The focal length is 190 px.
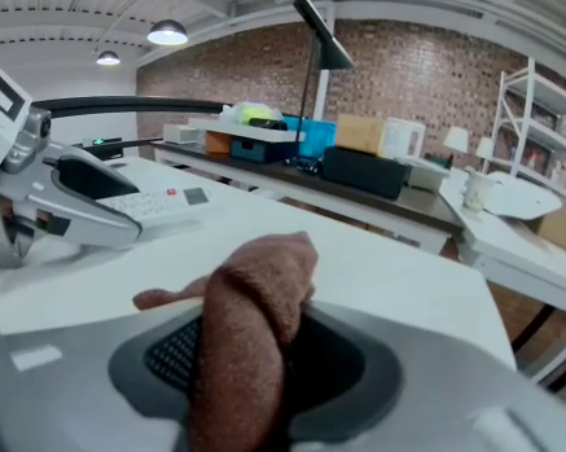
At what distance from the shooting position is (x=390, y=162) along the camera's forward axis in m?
0.410

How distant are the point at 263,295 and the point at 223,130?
1.978 ft

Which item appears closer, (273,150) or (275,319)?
(275,319)

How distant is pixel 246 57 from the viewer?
2489mm

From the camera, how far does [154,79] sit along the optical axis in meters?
3.622

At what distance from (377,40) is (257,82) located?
72.50 inches

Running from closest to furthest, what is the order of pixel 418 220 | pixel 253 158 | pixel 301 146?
pixel 418 220 → pixel 253 158 → pixel 301 146

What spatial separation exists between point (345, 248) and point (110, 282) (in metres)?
0.229

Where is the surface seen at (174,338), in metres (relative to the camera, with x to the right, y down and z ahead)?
(-0.040, 0.045, 0.064)

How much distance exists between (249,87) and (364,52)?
1.819 m

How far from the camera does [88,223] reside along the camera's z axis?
10.0 centimetres

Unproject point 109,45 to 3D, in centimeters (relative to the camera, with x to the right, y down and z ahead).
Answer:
(-432.3, -458.9, 255.6)

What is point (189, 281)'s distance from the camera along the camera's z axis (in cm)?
14.3

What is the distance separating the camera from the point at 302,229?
0.240m

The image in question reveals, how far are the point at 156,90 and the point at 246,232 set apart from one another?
5938 millimetres

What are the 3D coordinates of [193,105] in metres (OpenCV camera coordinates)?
(-0.520, -0.718, 0.957)

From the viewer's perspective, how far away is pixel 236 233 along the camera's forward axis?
211 millimetres

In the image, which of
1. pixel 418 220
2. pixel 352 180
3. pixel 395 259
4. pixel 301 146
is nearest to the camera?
pixel 395 259

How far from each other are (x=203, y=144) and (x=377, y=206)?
76.7 centimetres

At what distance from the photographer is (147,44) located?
311.1 cm

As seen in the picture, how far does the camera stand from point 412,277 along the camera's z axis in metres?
0.191

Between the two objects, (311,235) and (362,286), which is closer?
(362,286)

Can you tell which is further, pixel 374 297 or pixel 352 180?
pixel 352 180
